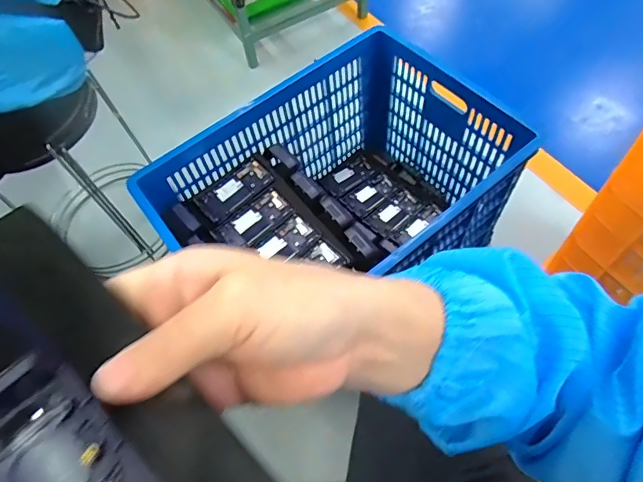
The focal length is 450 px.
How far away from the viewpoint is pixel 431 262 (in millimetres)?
268

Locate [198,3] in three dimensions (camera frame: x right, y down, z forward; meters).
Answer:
(-0.556, -1.069, 2.025)

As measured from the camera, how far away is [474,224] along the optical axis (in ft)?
3.307

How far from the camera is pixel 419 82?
105.3 centimetres

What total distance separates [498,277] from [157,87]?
67.49 inches

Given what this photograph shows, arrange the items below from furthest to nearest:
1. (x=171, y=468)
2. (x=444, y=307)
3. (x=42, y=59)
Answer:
(x=42, y=59) → (x=444, y=307) → (x=171, y=468)

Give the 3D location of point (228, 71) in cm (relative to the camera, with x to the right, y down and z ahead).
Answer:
(-35.9, -65.4, 173.0)

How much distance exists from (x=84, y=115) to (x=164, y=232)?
0.336m

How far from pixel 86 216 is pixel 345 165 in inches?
31.01

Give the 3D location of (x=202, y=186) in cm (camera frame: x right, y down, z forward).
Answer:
(-26.8, -12.3, 101.0)

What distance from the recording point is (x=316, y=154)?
1.191m

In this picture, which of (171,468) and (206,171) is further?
(206,171)

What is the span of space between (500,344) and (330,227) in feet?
2.284

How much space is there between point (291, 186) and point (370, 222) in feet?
0.952

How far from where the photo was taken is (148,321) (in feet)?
0.609

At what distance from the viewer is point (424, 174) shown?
1265mm

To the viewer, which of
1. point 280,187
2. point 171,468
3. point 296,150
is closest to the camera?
point 171,468

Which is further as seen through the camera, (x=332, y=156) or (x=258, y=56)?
(x=258, y=56)

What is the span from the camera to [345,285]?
0.184 meters

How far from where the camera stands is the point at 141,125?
1.600m

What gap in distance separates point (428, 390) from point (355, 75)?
1039 millimetres

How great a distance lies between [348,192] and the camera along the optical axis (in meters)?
1.212

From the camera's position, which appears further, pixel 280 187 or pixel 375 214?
pixel 375 214
